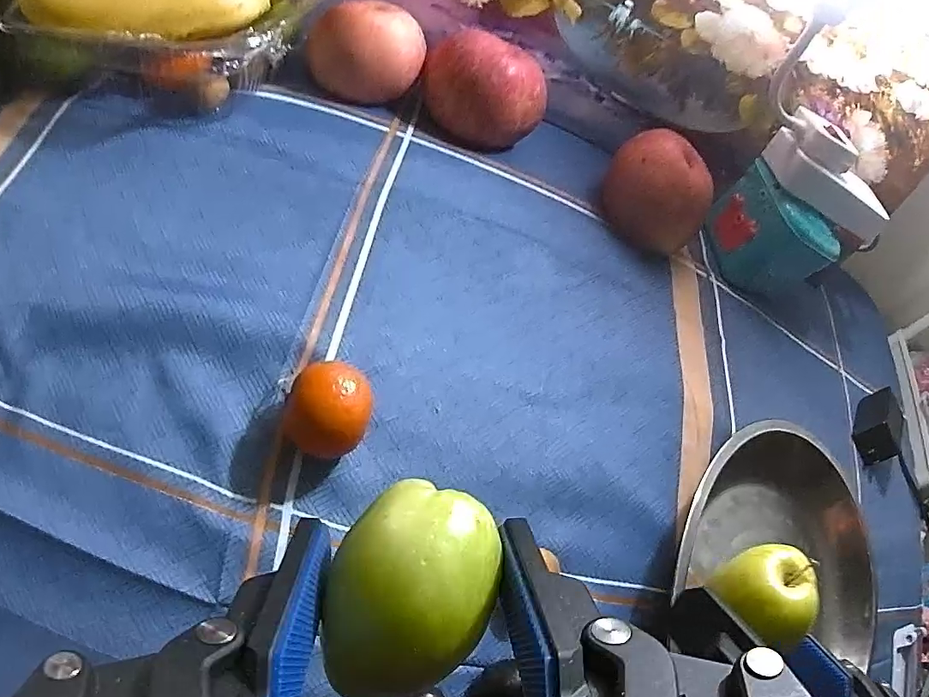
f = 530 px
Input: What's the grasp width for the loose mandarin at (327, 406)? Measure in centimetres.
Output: 3.1
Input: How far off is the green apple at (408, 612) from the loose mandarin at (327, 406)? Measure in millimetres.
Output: 97
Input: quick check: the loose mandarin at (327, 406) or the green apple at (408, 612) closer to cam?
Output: green apple
